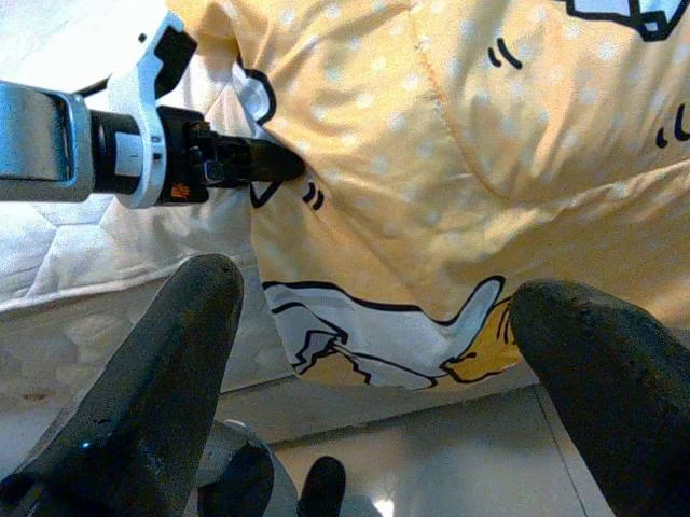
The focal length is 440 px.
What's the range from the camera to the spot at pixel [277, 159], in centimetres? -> 29.9
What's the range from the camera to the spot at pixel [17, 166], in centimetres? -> 20.1
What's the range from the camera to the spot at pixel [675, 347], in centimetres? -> 6.8
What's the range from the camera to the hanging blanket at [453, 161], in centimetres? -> 27.0
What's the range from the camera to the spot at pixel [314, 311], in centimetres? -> 37.8
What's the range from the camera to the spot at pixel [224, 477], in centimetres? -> 39.8
